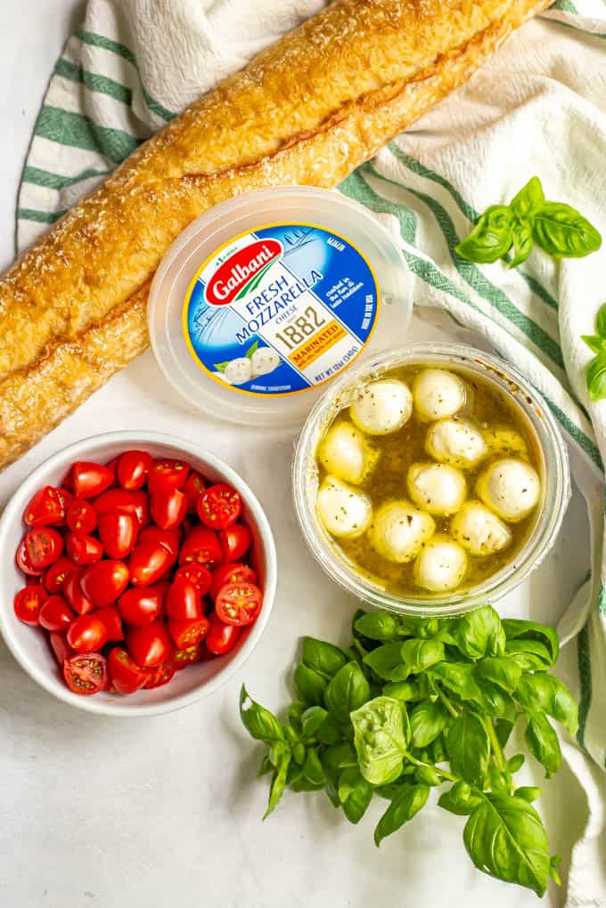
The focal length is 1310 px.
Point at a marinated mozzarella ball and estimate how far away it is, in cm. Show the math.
Location: (400, 531)
Edges: (371, 544), (431, 517)
Apparent size = sqrt((431 - 371)^2 + (544 - 517)^2) = 66 px
Physical size: about 2.9 cm
Depth = focal length * physical size / apparent size = 1310 * 2.9 / 66 = 57.6 cm
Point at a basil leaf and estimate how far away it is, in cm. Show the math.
Location: (509, 842)
Edges: (480, 803), (544, 892)
Apparent size = sqrt((544 - 480)^2 + (892 - 803)^2) = 110 px
Physical size: about 4.5 cm
Depth = focal length * physical size / apparent size = 1310 * 4.5 / 110 = 53.6 cm
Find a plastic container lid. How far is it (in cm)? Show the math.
Location: (275, 303)
Edges: (159, 364), (389, 239)
Apparent size = sqrt((389 - 159)^2 + (364 - 239)^2) = 262 px
Physical size: about 12.1 cm
Depth = focal length * physical size / apparent size = 1310 * 12.1 / 262 = 60.5 cm
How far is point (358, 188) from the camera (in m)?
0.631
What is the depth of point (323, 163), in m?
0.591
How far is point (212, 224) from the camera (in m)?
0.582
